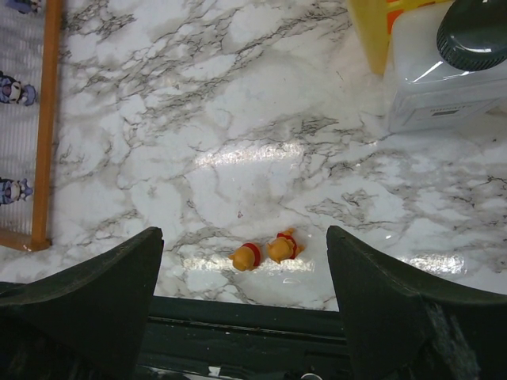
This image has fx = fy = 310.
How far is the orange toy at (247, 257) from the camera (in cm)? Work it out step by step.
True size ≈ 2.7 cm
Opposite edges: (240, 247), (254, 268)
Apparent size = √((254 − 240)² + (268 − 247)²) = 25 px
Depth = focal length × true size ÷ apparent size = 310 × 2.7 ÷ 25 = 33.5 cm
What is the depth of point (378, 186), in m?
0.322
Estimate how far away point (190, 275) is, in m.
0.401
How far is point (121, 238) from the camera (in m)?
0.437
